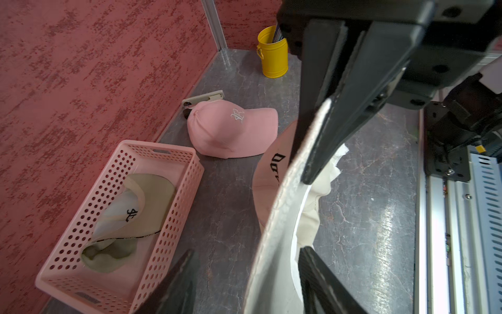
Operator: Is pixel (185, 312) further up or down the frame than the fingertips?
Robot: Down.
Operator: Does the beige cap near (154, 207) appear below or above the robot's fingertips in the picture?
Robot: Above.
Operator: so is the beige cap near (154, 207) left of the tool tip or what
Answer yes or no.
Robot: Yes.
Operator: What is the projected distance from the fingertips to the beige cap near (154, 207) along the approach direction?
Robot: Approx. 28.2 centimetres.
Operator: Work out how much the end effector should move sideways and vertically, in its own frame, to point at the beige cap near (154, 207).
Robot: Left 23.9 centimetres and down 22.2 centimetres.
